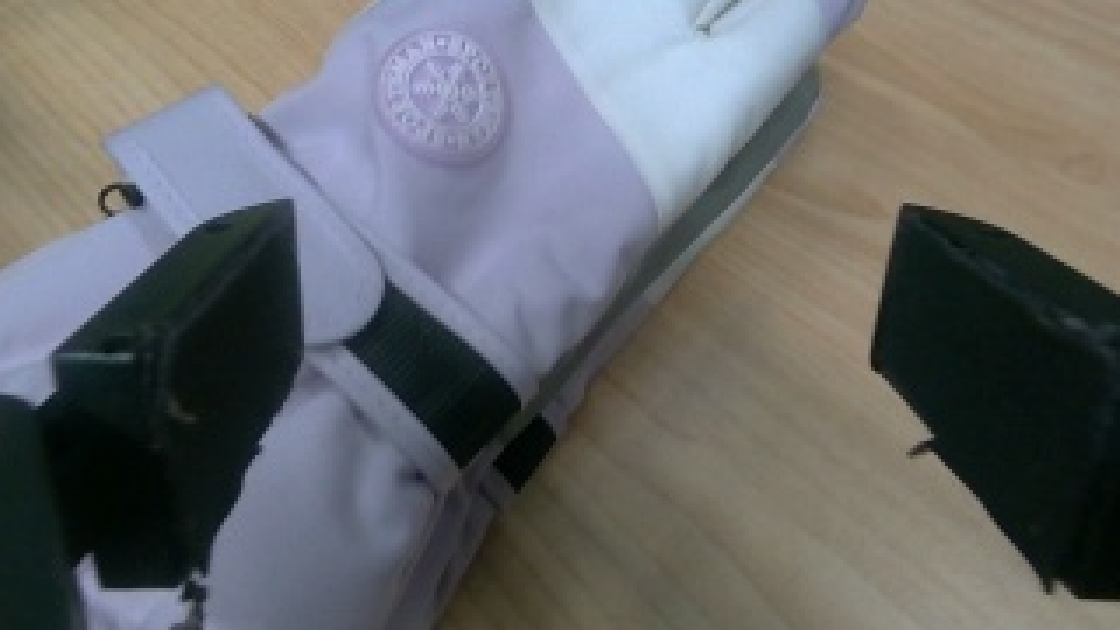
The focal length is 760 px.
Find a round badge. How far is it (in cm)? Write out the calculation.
Pixel: (446, 110)
Opposite edges: (379, 98), (502, 98)
Size in the image = 502 - 379 = 123 px
Physical size: about 2.5 cm
Depth = focal length * physical size / size in the image = 760 * 2.5 / 123 = 15.4 cm
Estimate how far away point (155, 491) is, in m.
0.068
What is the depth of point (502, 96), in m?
0.160
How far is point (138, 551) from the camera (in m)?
0.070
